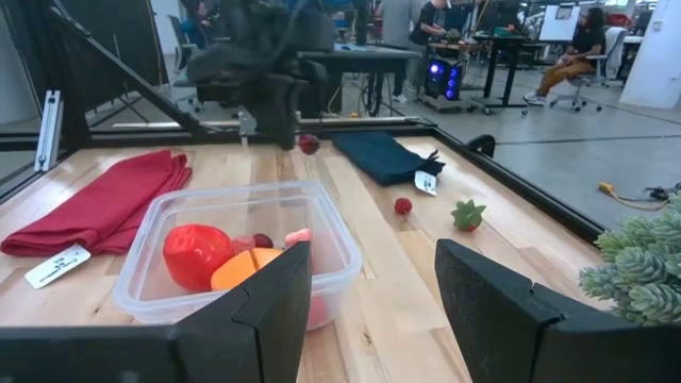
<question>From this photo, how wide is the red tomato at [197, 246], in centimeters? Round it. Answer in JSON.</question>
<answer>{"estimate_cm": 5}</answer>
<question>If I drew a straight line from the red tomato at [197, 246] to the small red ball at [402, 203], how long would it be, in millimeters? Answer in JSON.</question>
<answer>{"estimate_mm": 266}</answer>
